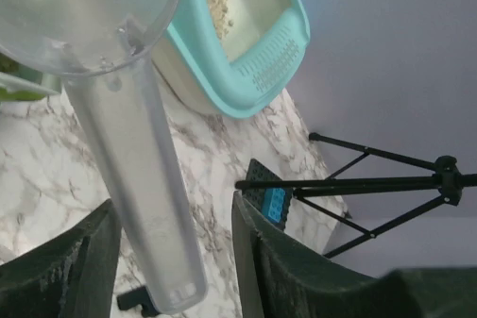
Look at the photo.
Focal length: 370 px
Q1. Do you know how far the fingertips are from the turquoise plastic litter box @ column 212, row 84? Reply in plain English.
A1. The distance from the fingertips to the turquoise plastic litter box @ column 212, row 84 is 38.8 cm.

